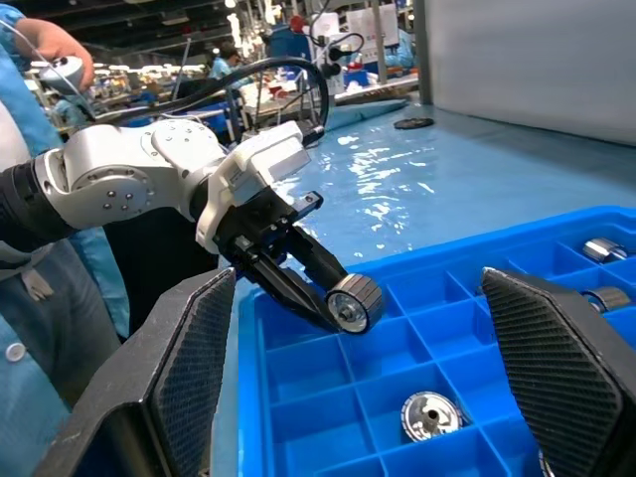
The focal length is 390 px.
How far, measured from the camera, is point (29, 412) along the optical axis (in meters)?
0.433

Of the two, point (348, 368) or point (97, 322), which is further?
point (97, 322)

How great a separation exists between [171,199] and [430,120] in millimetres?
919

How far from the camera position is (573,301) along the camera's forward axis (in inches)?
2.98

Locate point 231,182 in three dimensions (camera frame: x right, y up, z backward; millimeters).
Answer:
(-48, 34, -238)

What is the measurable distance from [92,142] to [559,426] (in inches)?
11.87

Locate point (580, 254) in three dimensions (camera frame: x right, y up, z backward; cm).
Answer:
(22.9, -1.3, -33.1)

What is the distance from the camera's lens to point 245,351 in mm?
267

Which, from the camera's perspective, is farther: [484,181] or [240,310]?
[484,181]

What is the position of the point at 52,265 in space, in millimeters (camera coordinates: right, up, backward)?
(-360, -37, -545)

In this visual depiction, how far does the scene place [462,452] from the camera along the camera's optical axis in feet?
0.688

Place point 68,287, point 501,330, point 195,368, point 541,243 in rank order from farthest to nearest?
point 68,287
point 541,243
point 501,330
point 195,368

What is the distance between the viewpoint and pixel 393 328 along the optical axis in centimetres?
29.3

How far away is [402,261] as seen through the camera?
33.4cm

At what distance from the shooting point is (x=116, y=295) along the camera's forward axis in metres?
0.742

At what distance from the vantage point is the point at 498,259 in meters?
0.346

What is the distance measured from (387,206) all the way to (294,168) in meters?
0.396

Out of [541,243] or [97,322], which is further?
[97,322]

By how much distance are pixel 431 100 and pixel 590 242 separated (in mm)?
1040

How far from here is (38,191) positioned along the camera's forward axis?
277 millimetres

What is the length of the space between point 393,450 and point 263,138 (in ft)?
0.604

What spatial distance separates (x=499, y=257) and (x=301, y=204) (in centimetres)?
18.6

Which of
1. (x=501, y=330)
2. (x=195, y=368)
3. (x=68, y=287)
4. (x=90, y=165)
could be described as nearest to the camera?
(x=195, y=368)
